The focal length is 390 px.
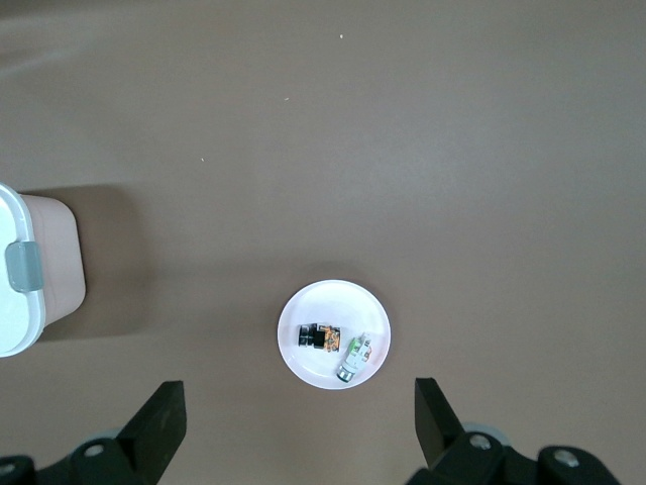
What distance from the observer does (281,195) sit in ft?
2.10

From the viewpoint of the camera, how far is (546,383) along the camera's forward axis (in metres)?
0.65

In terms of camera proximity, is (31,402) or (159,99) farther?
(31,402)

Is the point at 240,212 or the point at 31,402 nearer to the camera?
the point at 240,212

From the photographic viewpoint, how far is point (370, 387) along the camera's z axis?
0.67 metres

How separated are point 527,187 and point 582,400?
0.37 meters

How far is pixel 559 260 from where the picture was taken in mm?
634

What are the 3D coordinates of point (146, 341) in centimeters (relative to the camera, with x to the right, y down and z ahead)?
(-30.8, 16.7, 67.2)

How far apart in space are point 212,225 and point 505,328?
0.52m

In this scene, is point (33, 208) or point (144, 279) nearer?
point (33, 208)

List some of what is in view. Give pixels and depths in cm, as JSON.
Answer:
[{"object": "white plate", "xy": [302, 356], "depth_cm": 65.6}, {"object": "box", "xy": [31, 274], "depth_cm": 50.7}, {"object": "orange switch", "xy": [319, 336], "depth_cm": 63.2}]

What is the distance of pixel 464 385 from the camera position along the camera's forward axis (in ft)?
2.16

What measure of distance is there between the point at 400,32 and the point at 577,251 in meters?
0.45

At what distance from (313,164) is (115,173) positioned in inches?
13.00

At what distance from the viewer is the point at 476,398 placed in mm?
661

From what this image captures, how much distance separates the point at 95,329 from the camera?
0.67 m

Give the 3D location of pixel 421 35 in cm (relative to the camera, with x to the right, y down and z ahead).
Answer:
(15.1, -32.6, 60.8)

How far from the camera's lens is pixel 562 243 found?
0.63m
